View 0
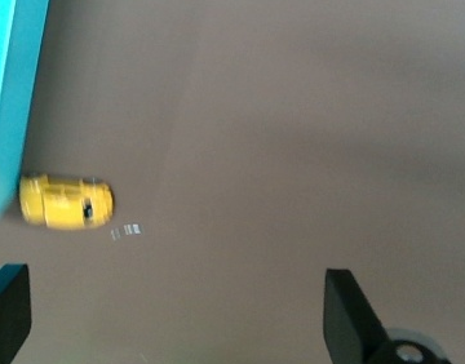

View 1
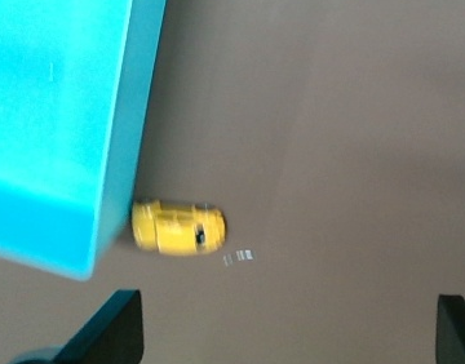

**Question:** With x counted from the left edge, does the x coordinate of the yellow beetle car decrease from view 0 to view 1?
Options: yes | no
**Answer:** no

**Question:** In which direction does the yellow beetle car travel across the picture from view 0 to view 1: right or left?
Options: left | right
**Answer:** right

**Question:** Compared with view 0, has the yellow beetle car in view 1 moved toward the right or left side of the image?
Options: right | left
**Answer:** right

